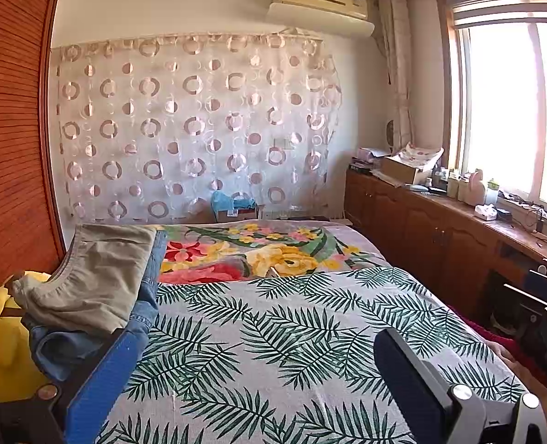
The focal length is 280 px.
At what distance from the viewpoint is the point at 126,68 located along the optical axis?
5.908 ft

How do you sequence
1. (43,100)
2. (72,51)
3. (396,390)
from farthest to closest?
1. (72,51)
2. (43,100)
3. (396,390)

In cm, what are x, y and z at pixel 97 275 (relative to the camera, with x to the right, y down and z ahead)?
(-24.0, 6.9, 33.4)

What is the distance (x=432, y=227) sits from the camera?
162.0 cm

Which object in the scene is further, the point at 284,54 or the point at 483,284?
the point at 284,54

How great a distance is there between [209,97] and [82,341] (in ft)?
7.05

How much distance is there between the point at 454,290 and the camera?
1.42 m

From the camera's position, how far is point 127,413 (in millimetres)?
250

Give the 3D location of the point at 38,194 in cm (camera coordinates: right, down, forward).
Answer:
(-102.1, -15.8, 94.3)

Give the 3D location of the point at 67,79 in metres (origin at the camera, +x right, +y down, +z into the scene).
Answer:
(-1.633, -1.238, 1.672)

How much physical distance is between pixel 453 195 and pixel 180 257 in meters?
1.83

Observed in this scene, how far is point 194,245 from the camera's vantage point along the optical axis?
1.34 metres

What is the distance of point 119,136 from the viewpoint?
196.6cm

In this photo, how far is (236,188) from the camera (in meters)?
2.37

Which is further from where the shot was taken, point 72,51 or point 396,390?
point 72,51

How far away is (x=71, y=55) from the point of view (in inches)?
63.27

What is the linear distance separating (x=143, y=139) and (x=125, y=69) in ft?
2.05

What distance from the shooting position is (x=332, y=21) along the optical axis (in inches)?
75.96

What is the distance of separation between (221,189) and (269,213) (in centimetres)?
46.5

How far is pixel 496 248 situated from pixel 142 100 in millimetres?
2526

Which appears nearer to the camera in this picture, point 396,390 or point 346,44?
point 396,390

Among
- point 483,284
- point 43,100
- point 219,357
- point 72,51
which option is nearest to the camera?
point 219,357

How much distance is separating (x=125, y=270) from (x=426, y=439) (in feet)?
1.28
